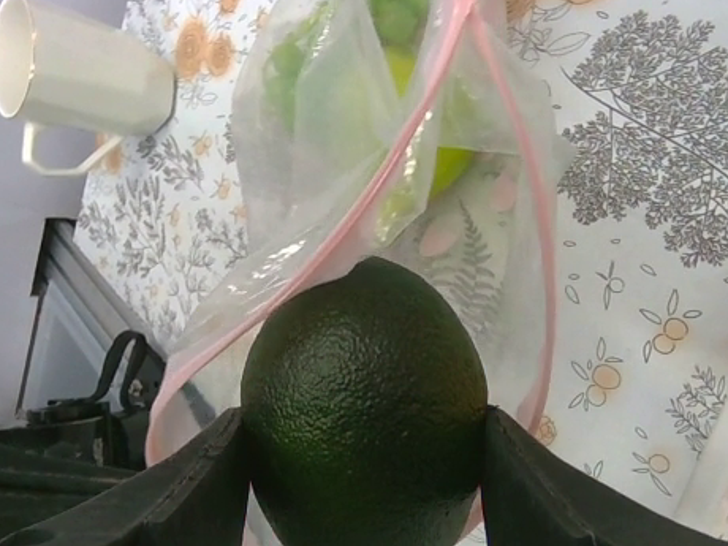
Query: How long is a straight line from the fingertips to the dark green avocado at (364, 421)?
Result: roughly 2.8 cm
